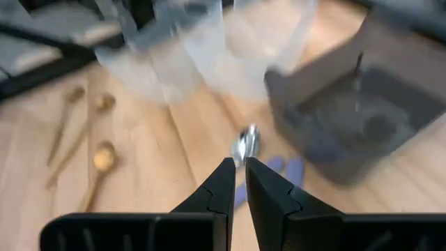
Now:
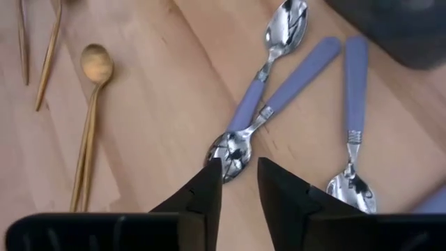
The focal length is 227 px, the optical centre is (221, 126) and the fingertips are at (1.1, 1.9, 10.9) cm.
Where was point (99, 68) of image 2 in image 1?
[105, 160]
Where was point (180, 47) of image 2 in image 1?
[168, 149]
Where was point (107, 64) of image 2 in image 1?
[112, 158]
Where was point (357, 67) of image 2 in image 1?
[295, 175]
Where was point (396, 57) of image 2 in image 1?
[326, 175]
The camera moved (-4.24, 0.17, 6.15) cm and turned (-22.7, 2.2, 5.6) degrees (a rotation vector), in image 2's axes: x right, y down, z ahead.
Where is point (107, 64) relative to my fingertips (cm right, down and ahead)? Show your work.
Same point in image 1: (112, 158)
Lens distortion: small
Corrected for the turn = (112, 158) rotated by (22.7, -2.2, -5.6) degrees = (99, 78)
Shift in y = 78 - 64 = 14 px
Pixels from centre = 78 - 126 = -48 px
Depth = (focal length * move down - pixels from centre * move ahead) / shift = (227 * 0.17 - (-48) * 6.15) / 14 = (38.59 - (-295.2)) / 14 = 333.79 / 14 = 23.8 cm
Right of the camera = (x - centre x) * depth / focal length = (107 - 221) * 23.8 / 227 = -12.0 cm
Down from the camera = (y - centre y) * depth / focal length = (64 - 126) * 23.8 / 227 = -6.5 cm
Offset = (right, down, depth) - fingertips = (-12.0, -6.5, 23.8) - (1.1, 1.9, 10.9) = (-13.1, -8.4, 12.9) cm
Is that point where the fingertips would close? no
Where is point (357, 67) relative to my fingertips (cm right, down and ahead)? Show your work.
Same point in image 1: (295, 175)
Lens distortion: small
Corrected for the turn = (295, 175) rotated by (22.7, -2.2, -5.6) degrees = (285, 77)
Shift in x = 285 - 357 = -72 px
Pixels from centre = 285 - 221 = 64 px
Depth = (focal length * move right - pixels from centre * move ahead) / shift = (227 * (-4.24) - 64 * 6.15) / (-72) = (-962.48 - 393.6) / (-72) = -1356.08 / (-72) = 18.8 cm
Right of the camera ~ 11.4 cm
Down from the camera ~ -5.0 cm
Offset = (right, down, depth) - fingertips = (11.4, -5.0, 18.8) - (1.1, 1.9, 10.9) = (10.3, -6.9, 7.9) cm
Is that point where the fingertips would close? no
